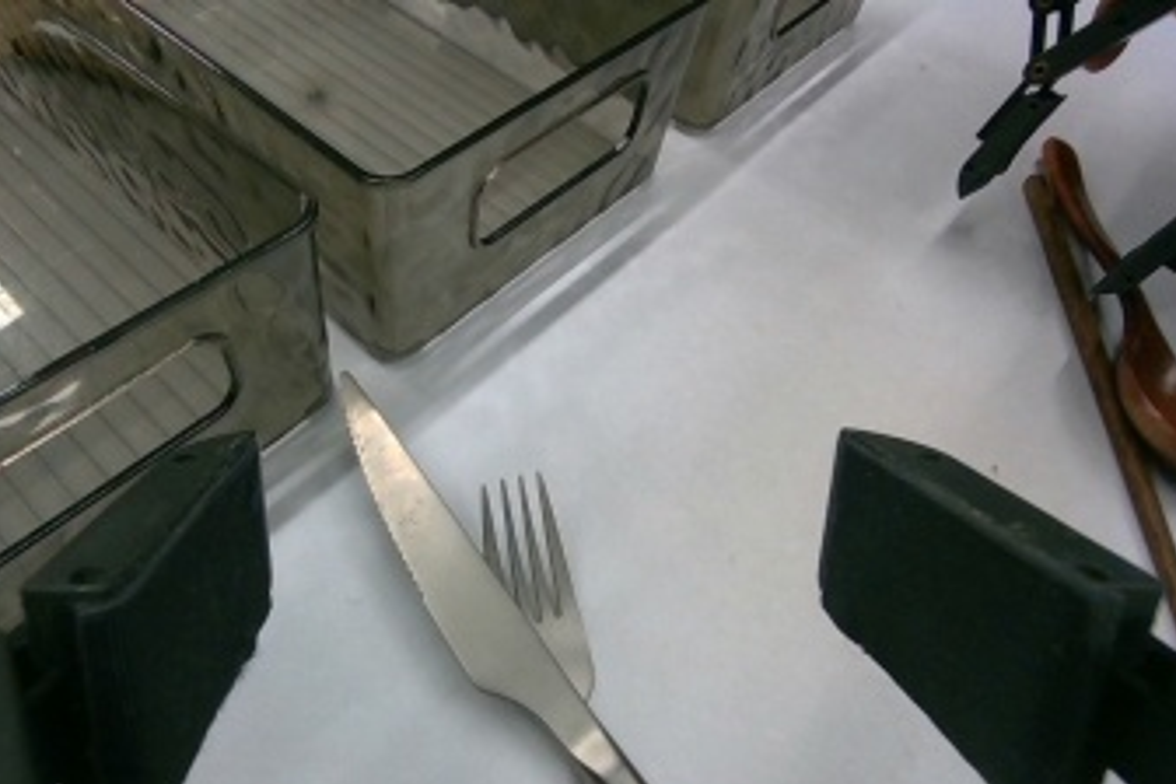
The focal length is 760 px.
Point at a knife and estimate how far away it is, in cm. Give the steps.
Location: (488, 635)
Edge pixels: (453, 648), (512, 605)
Apparent size = sqrt((512 - 453)^2 + (648 - 605)^2) = 73 px
Physical size: about 1.9 cm
Depth = focal length * physical size / apparent size = 760 * 1.9 / 73 = 19.8 cm
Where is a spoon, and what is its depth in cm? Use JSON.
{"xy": [1163, 404], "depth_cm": 24.2}
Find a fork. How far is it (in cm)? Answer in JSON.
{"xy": [540, 586], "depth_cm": 21.3}
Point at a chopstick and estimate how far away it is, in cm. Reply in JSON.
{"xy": [1055, 239], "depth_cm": 30.5}
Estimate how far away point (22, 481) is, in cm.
21.8
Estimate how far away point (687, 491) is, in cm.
23.5
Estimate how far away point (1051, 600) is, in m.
0.066
